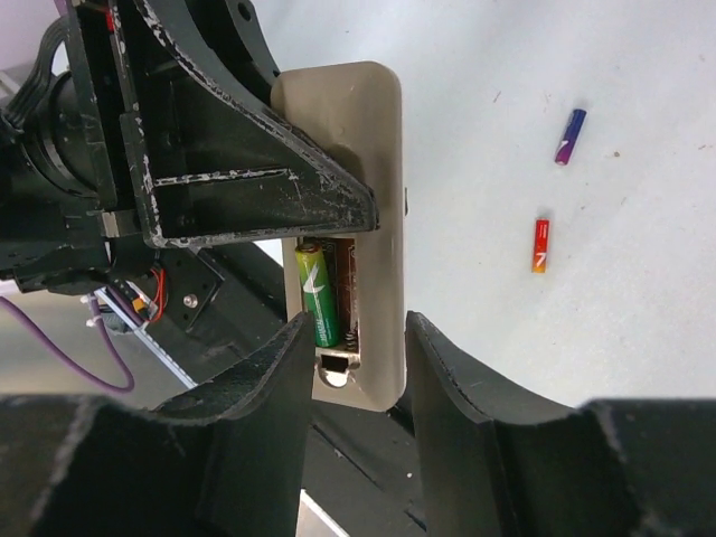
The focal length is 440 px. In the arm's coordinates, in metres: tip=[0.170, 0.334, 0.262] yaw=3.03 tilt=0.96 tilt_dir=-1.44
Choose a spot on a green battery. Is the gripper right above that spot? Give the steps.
Green battery: pixel (319, 301)
Spot straight below the gripper: (372, 317)
Gap right in the picture ≈ -0.019 m
Gap up in the picture ≈ 0.006 m
Picture right, in the arm's axes = (cos(yaw), sin(yaw)) = (cos(3.03), sin(3.03)) = (-0.994, 0.111)
Picture up, in the arm's axes = (-sin(yaw), cos(yaw)) = (-0.111, -0.994)
Move = gap right × picture right + gap up × picture up = -0.019 × (-0.994, 0.111) + 0.006 × (-0.111, -0.994) = (0.018, -0.008) m
New position = tip + move = (0.170, 0.334) + (0.018, -0.008) = (0.188, 0.326) m
Distance to move = √(0.018² + (-0.008)²) = 0.01970 m
Lined up (within 0.02 m)? 0.01970 < 0.02, so yes
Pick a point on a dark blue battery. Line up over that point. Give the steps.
Dark blue battery: pixel (577, 116)
Spot straight below the gripper: (372, 317)
Gap right in the picture ≈ 0.100 m
Gap up in the picture ≈ 0.142 m
Picture right, in the arm's axes = (cos(yaw), sin(yaw)) = (cos(3.03), sin(3.03)) = (-0.994, 0.111)
Picture up, in the arm's axes = (-sin(yaw), cos(yaw)) = (-0.111, -0.994)
Move = gap right × picture right + gap up × picture up = 0.100 × (-0.994, 0.111) + 0.142 × (-0.111, -0.994) = (-0.115, -0.130) m
New position = tip + move = (0.170, 0.334) + (-0.115, -0.130) = (0.055, 0.204) m
Distance to move = √((-0.115)² + (-0.130)²) = 0.174 m
Lined up to begin with (within 0.02 m)? 0.174 ≥ 0.02, so no
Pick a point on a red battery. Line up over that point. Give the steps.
Red battery: pixel (543, 224)
Spot straight below the gripper: (372, 317)
Gap right in the picture ≈ 0.073 m
Gap up in the picture ≈ 0.059 m
Picture right, in the arm's axes = (cos(yaw), sin(yaw)) = (cos(3.03), sin(3.03)) = (-0.994, 0.111)
Picture up, in the arm's axes = (-sin(yaw), cos(yaw)) = (-0.111, -0.994)
Move = gap right × picture right + gap up × picture up = 0.073 × (-0.994, 0.111) + 0.059 × (-0.111, -0.994) = (-0.079, -0.051) m
New position = tip + move = (0.170, 0.334) + (-0.079, -0.051) = (0.091, 0.283) m
Distance to move = √((-0.079)² + (-0.051)²) = 0.094 m
Lined up to begin with (within 0.02 m)? 0.094 ≥ 0.02, so no
